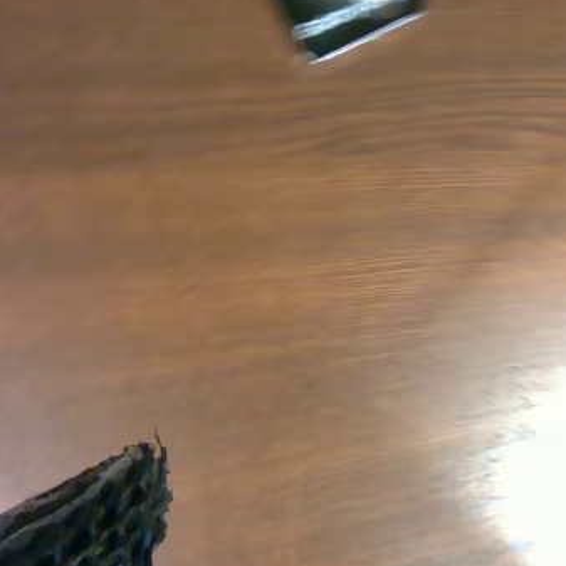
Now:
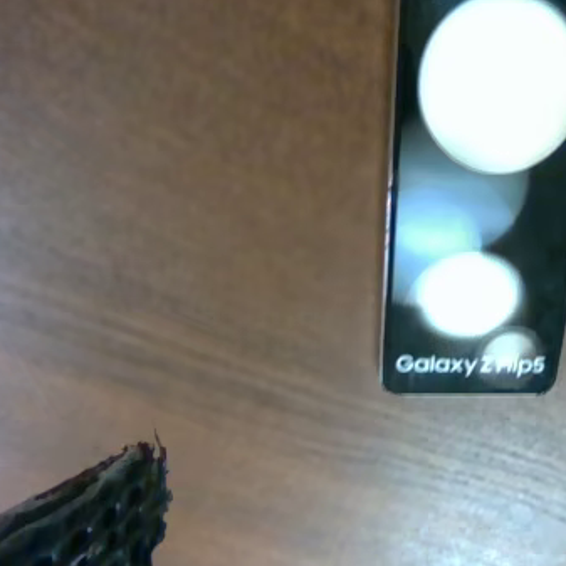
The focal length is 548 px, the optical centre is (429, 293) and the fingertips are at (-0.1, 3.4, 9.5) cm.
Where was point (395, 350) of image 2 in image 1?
[300, 19]
